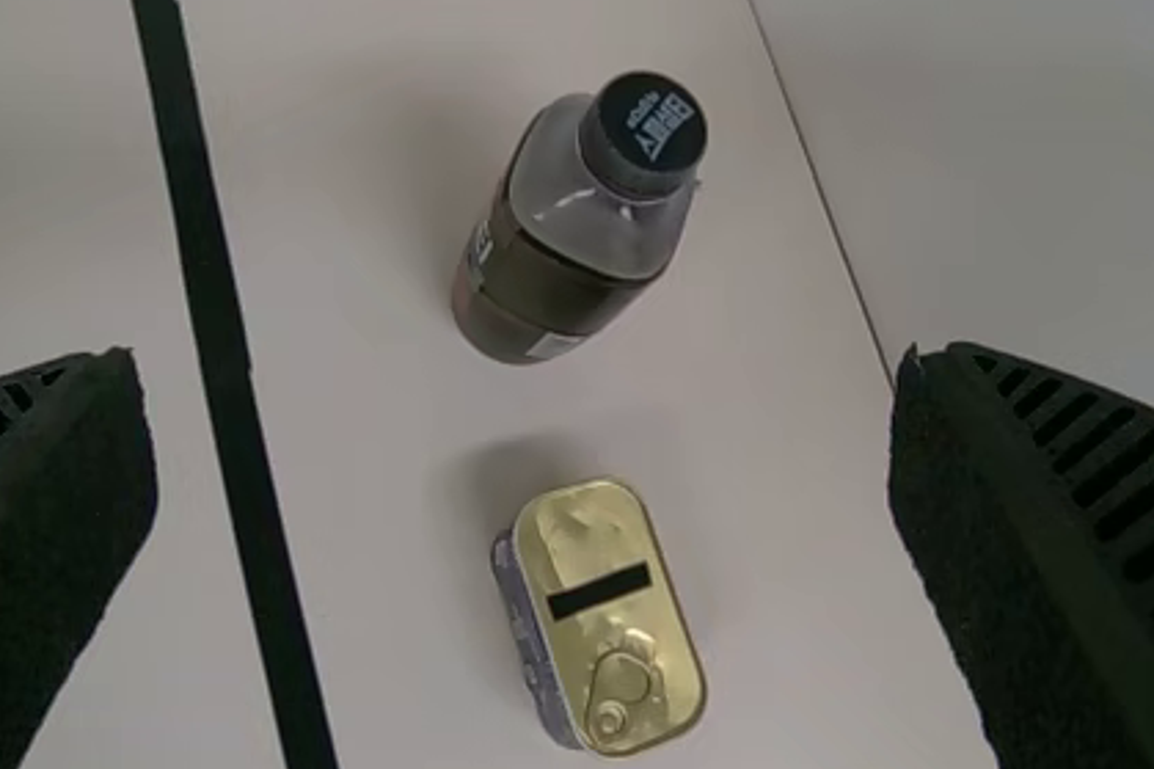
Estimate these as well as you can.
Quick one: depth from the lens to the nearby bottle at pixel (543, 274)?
39.1 cm

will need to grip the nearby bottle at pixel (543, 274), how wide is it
6.6 cm

